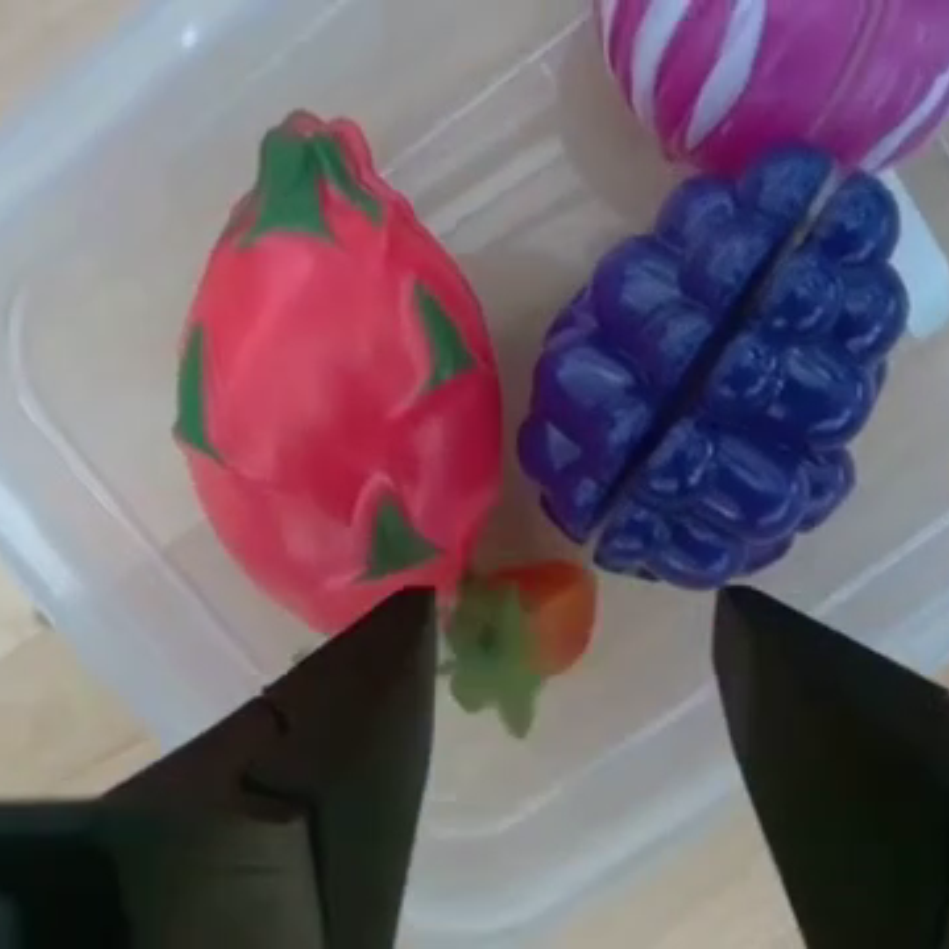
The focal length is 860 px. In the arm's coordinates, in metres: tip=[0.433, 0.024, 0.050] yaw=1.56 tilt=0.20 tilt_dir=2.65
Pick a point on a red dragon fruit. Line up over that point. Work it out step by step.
Red dragon fruit: pixel (336, 396)
Spot straight below the gripper: (537, 541)
Error right in the picture ≈ -0.030 m
Error up in the picture ≈ 0.030 m
Picture right, in the arm's axes = (cos(yaw), sin(yaw)) = (cos(1.56), sin(1.56)) = (0.011, 1.000)
Picture up, in the arm's axes = (-sin(yaw), cos(yaw)) = (-1.000, 0.011)
Move = error right × picture right + error up × picture up = -0.030 × (0.011, 1.000) + 0.030 × (-1.000, 0.011) = (-0.030, -0.030) m
Goal = tip + move = (0.433, 0.024) + (-0.030, -0.030) = (0.403, -0.006) m
Distance to move = √((-0.030)² + (-0.030)²) = 0.042 m
Lined up already (within 0.02 m)? 0.042 ≥ 0.02, so no
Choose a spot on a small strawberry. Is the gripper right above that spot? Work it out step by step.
Small strawberry: pixel (525, 628)
Spot straight below the gripper: (537, 541)
Error right in the picture ≈ -0.003 m
Error up in the picture ≈ -0.012 m
Picture right, in the arm's axes = (cos(yaw), sin(yaw)) = (cos(1.56), sin(1.56)) = (0.011, 1.000)
Picture up, in the arm's axes = (-sin(yaw), cos(yaw)) = (-1.000, 0.011)
Move = error right × picture right + error up × picture up = -0.003 × (0.011, 1.000) + (-0.012) × (-1.000, 0.011) = (0.012, -0.003) m
Goal = tip + move = (0.433, 0.024) + (0.012, -0.003) = (0.445, 0.021) m
Distance to move = √(0.012² + (-0.003)²) = 0.012 m
Lined up (within 0.02 m)? 0.012 < 0.02, so yes
